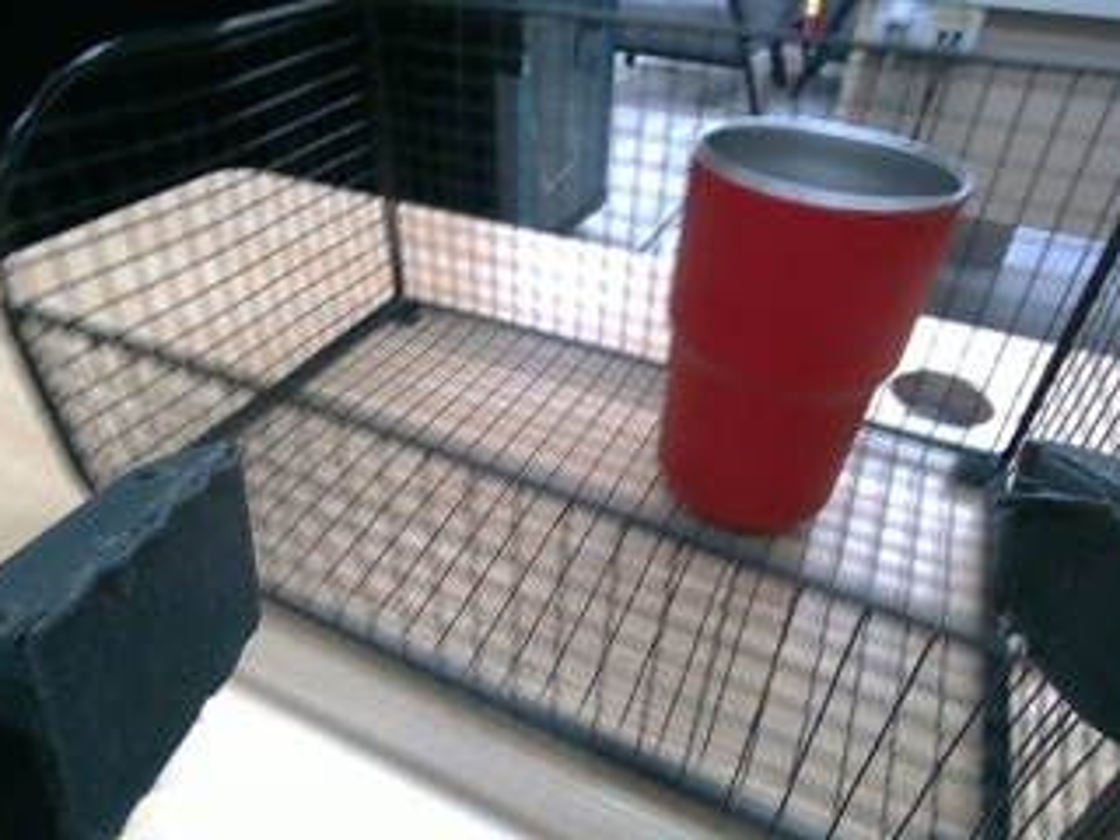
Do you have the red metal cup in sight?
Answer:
Yes
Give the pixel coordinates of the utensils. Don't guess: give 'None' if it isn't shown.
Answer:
None
